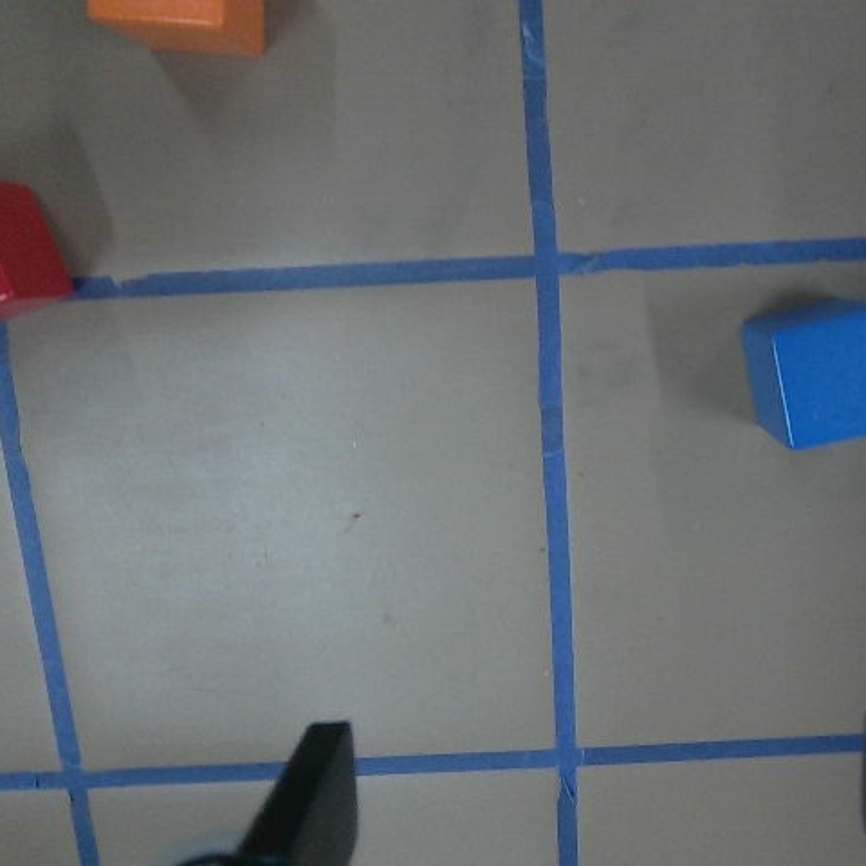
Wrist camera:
[request] A person stands across from the camera looking straight at it. To that person, is the blue block at pixel <823, 361> on the right or left side of the red block at pixel <15, 271>?
[reply] left
[request] After a vertical cut through the gripper's center, which piece, right or left, should I keep to get rid of the red block at pixel <15, 271>?
[reply] right
